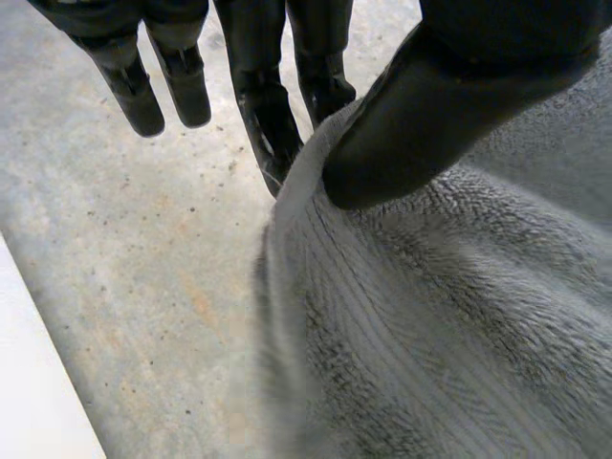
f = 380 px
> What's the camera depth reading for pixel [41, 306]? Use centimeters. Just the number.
59.7
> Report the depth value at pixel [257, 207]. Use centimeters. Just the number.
63.7
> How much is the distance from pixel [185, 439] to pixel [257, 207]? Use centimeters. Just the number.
36.5
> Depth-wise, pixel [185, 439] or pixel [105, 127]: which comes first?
pixel [185, 439]
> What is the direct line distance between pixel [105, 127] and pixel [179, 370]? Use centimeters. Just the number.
47.1
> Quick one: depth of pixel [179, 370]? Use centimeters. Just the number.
55.6
